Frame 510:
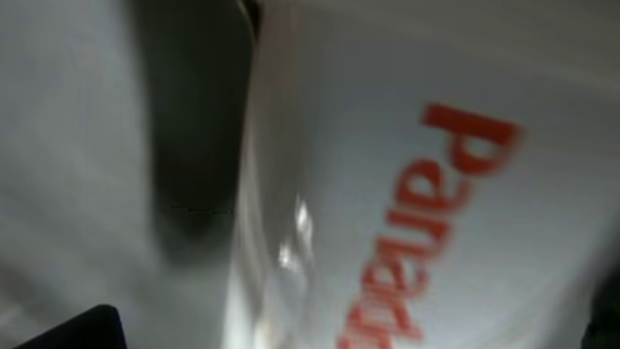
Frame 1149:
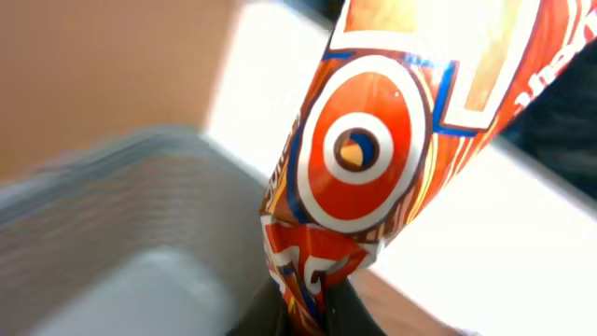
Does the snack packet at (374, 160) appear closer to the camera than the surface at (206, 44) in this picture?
yep
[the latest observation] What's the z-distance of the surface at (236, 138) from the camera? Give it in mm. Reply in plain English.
The z-distance from the camera to the surface at (236, 138) is 743 millimetres.
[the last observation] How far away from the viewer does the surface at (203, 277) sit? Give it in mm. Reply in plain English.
The surface at (203, 277) lies at roughly 503 millimetres from the camera.
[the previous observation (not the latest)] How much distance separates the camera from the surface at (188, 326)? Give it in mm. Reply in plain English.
Relative to the camera, the surface at (188, 326) sits at a depth of 123 millimetres.
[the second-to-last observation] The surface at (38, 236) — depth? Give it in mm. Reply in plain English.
The z-distance from the camera to the surface at (38, 236) is 112 millimetres.
